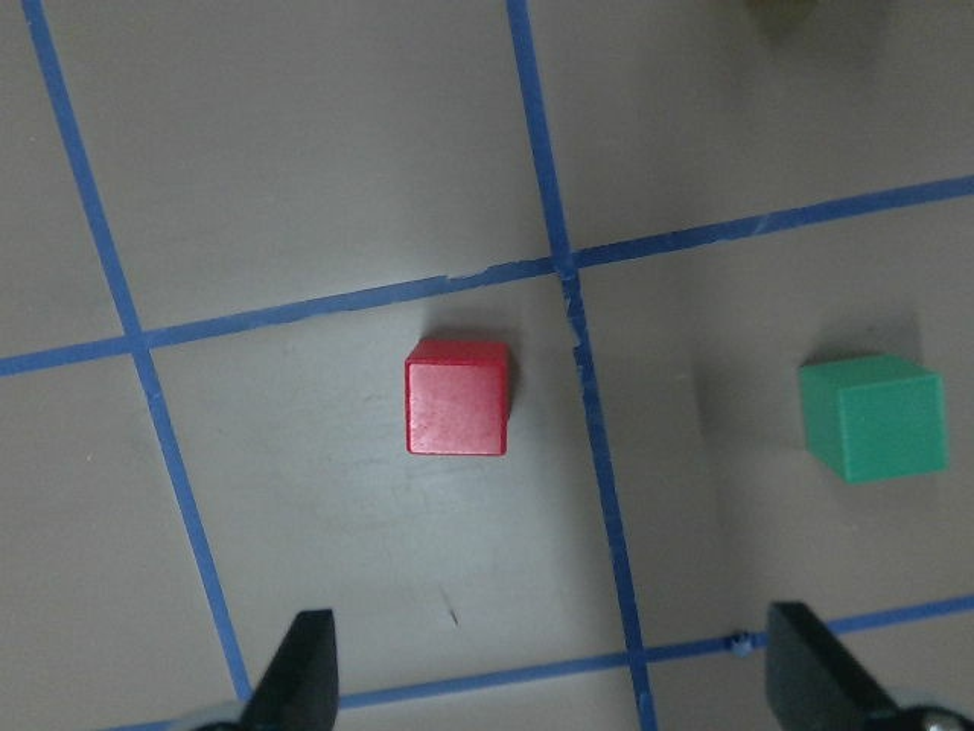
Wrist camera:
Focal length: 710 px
**Question:** What left-right and up-down translation of the end effector aligns it with the green block located at (x=874, y=410), leaving depth alone? Use centimetres. Return JSON. Positive means right and down.
**Answer:** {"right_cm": 16.6, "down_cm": -1.8}

**Question:** How far forward is the green block located at (x=874, y=410), measured from the fingertips along where the gripper points? Use centimetres. Return JSON.
**Answer:** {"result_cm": 17.6}

